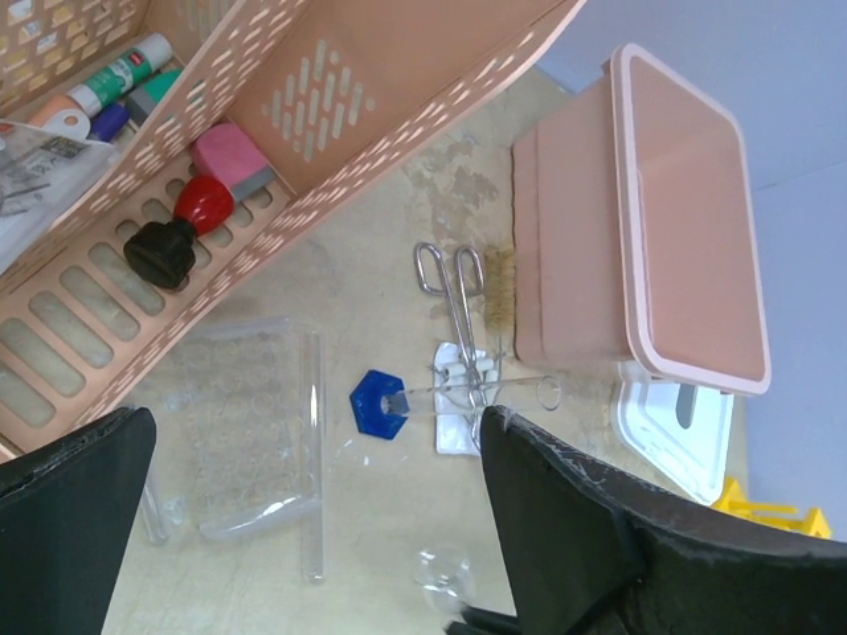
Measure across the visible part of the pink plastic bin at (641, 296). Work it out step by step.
True size: about 23.1 cm
Opposite edges: (516, 221), (750, 218)
Apparent size = sqrt((750 - 516)^2 + (221 - 218)^2) = 234 px
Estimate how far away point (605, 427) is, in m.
0.614
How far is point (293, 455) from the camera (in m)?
0.412
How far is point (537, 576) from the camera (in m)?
0.105
